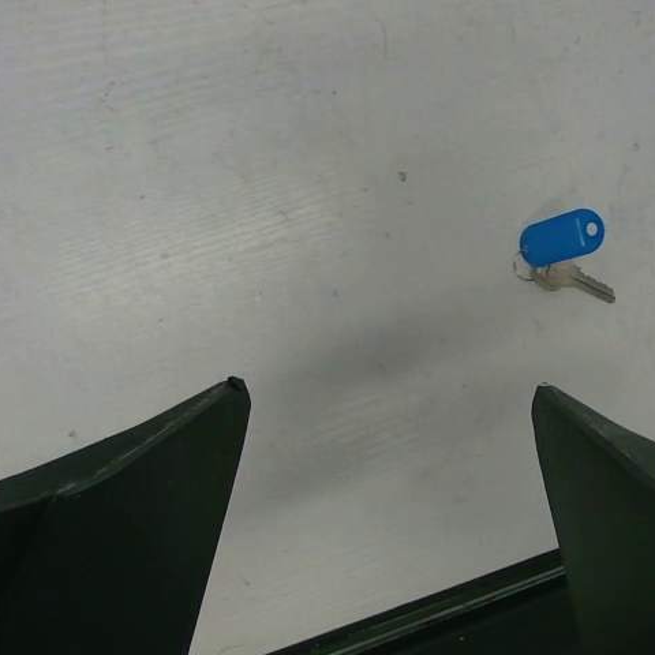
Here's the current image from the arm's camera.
With the gripper fingers opening to 0.4 inches, is the blue tag at pixel (569, 235) too wide to fit between them?
(A) No
(B) Yes
B

Tell me: right or left, which way does the silver key at pixel (558, 276) have to move to be centred across the width of the photo?
(A) left
(B) right
A

Does the blue tag at pixel (569, 235) need to be pushed right or left to be horizontally centred in the photo?
(A) left
(B) right
A

